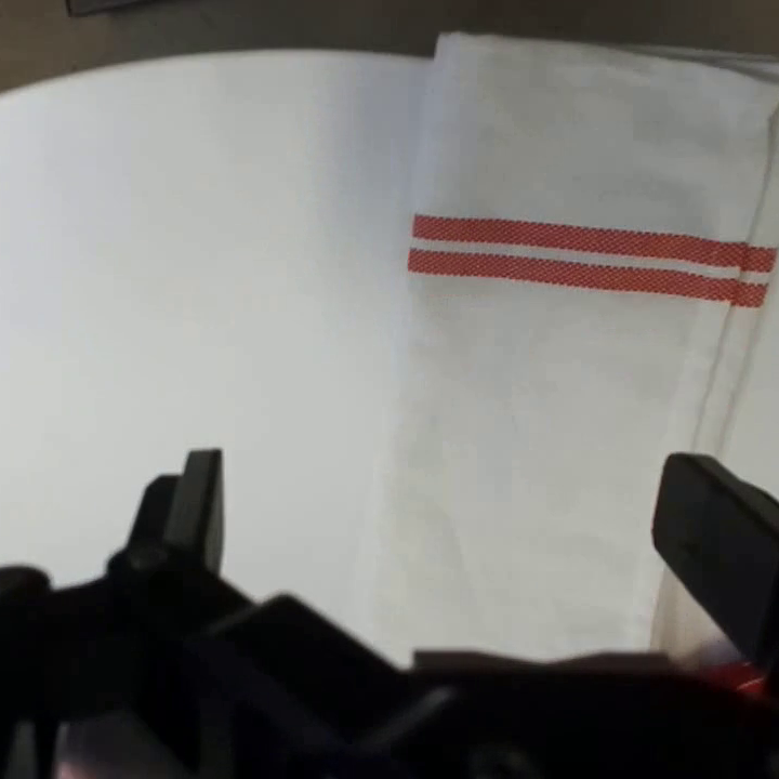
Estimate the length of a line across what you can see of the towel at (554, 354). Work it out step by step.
Actual size ≈ 14.2 cm
Edge pixels: (406, 337), (739, 376)
Size in the image = √((739 - 406)² + (376 - 337)²) = 335 px
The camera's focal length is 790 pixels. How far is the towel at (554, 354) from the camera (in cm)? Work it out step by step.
Depth = focal length · actual size / size in the image = 790 · 14.2 / 335 = 33.5 cm
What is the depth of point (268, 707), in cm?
8.8
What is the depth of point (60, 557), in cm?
42.1
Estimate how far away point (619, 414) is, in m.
0.350
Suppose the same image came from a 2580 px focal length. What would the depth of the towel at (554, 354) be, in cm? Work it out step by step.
Depth = focal length · actual size / size in the image = 2580 · 14.2 / 335 = 109.4 cm
